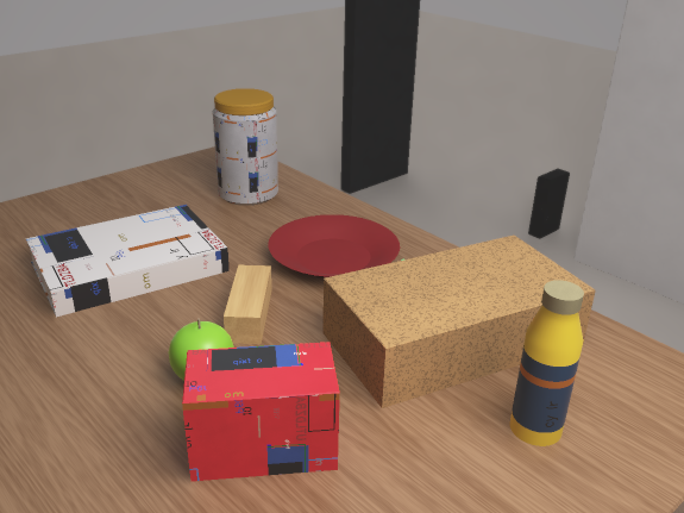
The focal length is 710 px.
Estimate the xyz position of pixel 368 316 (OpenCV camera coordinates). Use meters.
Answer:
(0.024, 0.054, 0.652)

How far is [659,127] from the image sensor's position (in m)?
2.09

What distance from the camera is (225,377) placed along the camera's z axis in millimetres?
549

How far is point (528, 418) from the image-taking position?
598 mm

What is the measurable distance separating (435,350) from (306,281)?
0.24m

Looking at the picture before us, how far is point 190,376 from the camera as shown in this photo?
1.801 ft

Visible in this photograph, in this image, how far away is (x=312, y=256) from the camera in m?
0.88

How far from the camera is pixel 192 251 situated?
0.82m

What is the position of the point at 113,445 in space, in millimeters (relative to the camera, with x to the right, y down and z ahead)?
(-191, 158, 595)

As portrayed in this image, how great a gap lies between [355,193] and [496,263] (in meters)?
2.17

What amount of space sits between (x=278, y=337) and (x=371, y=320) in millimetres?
131

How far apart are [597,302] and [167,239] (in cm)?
169.4

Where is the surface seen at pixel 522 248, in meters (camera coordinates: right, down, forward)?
(0.195, -0.009, 0.773)

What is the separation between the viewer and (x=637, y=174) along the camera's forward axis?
2181 millimetres

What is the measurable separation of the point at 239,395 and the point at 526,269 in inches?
13.58

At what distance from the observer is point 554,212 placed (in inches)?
101.04

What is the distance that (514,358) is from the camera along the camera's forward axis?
69.4cm

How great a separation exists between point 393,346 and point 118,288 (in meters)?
0.34
